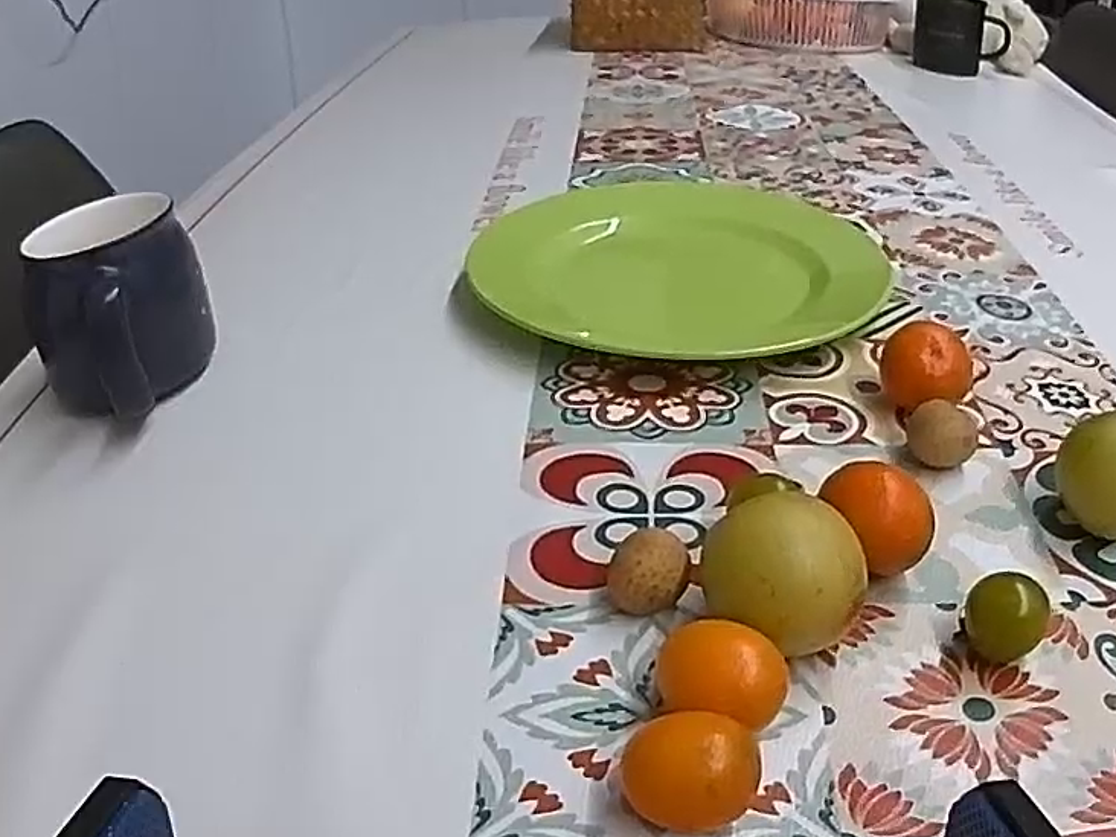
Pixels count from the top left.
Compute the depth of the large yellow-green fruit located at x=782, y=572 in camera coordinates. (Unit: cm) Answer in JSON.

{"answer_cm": 25.7}

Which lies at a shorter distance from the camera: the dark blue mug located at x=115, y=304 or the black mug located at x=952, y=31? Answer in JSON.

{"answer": "dark blue mug"}

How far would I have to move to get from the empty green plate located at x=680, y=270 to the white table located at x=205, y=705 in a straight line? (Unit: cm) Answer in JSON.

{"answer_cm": 33.6}

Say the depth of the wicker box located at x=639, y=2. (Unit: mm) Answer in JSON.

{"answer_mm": 959}

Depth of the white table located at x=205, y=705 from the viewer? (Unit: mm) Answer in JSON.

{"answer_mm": 276}

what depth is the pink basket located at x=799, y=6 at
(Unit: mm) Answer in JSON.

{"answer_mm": 975}

